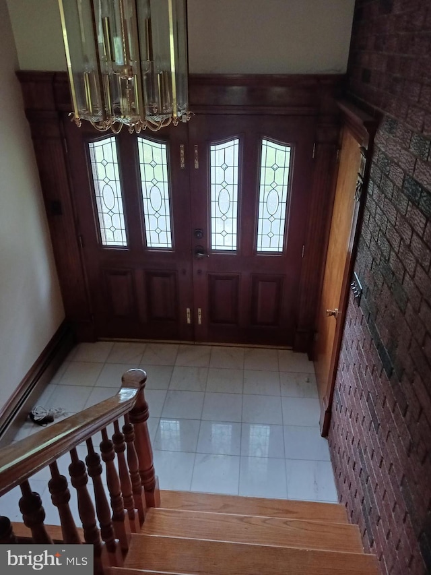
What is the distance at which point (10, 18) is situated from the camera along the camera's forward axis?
296 cm

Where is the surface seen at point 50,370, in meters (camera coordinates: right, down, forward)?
(-1.31, 0.66, 3.57)

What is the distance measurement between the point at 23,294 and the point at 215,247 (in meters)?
1.49

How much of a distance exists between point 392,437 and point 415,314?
0.52 metres

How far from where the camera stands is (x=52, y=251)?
3.68 m

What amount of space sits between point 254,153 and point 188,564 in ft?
8.41

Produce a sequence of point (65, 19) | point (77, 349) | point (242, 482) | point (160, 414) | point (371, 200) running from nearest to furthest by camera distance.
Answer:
point (65, 19) < point (371, 200) < point (242, 482) < point (160, 414) < point (77, 349)

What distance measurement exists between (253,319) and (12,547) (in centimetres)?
287

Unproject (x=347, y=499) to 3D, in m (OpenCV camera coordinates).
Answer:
(0.72, 1.16, 2.45)

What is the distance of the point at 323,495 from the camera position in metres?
2.69

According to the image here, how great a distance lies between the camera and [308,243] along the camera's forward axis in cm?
347

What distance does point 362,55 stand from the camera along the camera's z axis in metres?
2.56

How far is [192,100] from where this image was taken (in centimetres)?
310

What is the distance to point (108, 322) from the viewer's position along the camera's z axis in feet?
13.1

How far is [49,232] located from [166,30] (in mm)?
2400

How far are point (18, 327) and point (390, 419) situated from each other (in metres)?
2.52

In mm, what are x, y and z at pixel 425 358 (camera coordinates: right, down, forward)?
(689, 232, 1467)

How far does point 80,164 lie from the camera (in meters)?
3.38

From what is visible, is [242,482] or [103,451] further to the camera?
[242,482]

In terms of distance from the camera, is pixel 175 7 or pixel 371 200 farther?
pixel 371 200

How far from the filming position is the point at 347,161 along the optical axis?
9.22 feet

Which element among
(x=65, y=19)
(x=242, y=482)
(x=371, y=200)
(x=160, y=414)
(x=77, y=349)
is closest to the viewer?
(x=65, y=19)
